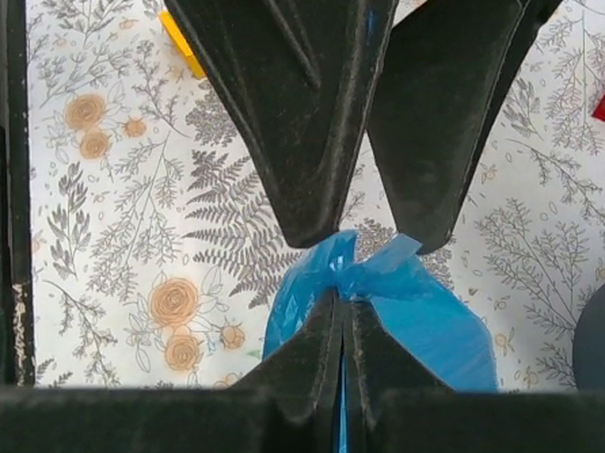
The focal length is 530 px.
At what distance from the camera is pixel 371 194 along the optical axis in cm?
44.2

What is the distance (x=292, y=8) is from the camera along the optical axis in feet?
0.39

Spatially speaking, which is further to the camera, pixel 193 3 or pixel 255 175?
pixel 255 175

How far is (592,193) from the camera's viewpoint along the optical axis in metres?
0.41

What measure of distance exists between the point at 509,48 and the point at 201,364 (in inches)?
13.03

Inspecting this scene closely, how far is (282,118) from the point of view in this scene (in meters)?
0.12

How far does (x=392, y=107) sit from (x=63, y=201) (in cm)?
39.2

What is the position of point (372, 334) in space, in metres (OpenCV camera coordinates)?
(0.014, 0.021, 0.104)

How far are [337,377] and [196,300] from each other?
0.35 meters

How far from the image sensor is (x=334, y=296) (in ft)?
0.44

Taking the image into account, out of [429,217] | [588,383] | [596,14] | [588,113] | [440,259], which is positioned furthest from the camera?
[596,14]

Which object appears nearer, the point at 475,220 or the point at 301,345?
the point at 301,345

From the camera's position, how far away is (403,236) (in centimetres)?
16.3

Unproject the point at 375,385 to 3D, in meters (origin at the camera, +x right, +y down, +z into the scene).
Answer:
(0.011, 0.024, 0.079)

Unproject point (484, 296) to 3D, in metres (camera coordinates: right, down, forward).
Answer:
(0.139, 0.053, 0.394)

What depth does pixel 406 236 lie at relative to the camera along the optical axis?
16.3 centimetres

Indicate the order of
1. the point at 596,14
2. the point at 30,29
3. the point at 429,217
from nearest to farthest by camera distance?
1. the point at 429,217
2. the point at 596,14
3. the point at 30,29

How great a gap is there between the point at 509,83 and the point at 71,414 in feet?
0.49

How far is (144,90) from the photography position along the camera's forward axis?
1.705ft

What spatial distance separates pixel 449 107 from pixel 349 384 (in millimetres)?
104

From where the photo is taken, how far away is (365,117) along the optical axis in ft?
0.38

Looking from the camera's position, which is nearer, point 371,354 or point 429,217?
point 371,354

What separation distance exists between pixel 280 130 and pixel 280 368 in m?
0.06
